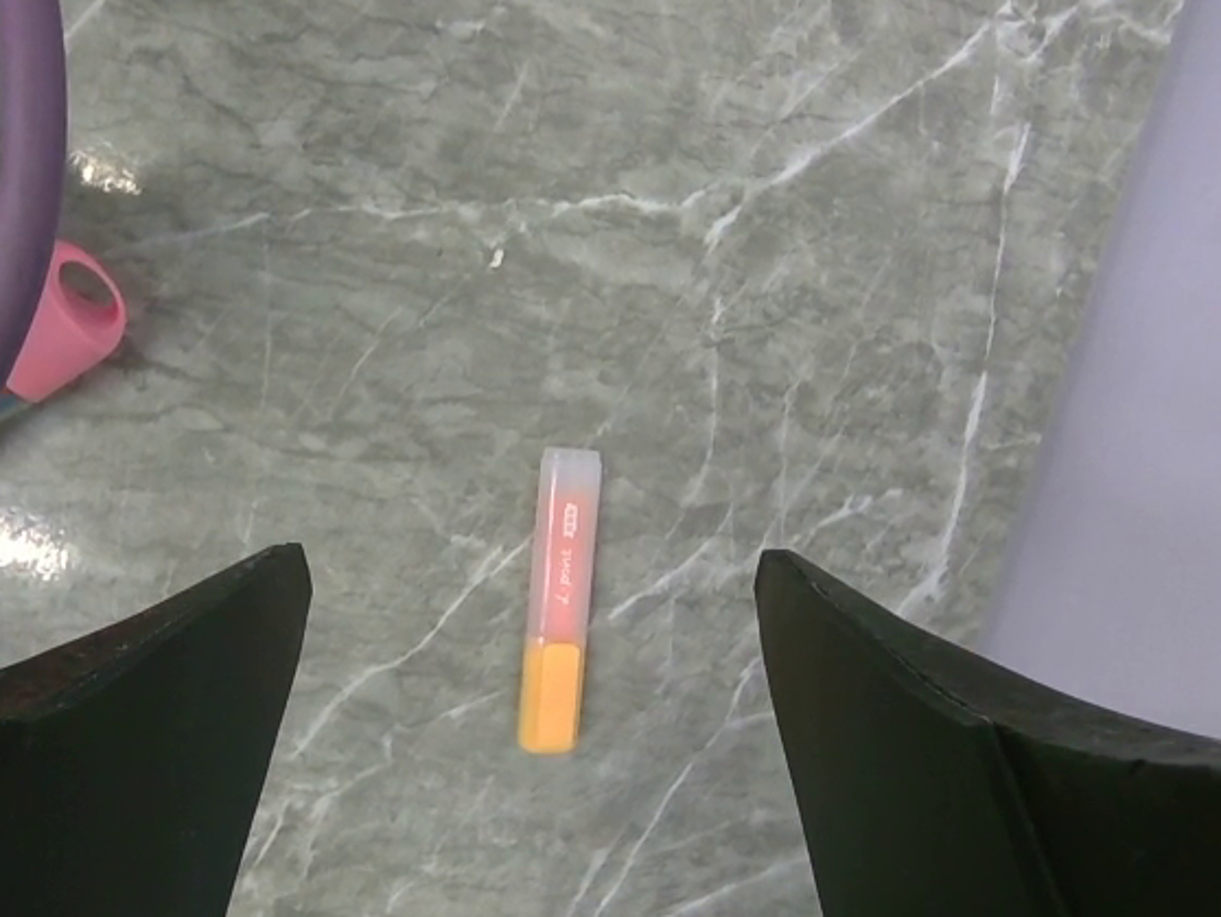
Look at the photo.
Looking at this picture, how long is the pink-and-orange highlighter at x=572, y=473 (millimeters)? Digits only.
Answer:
116
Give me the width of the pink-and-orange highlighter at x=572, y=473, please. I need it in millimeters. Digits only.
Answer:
22
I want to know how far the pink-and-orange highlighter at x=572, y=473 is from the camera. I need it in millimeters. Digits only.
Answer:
323
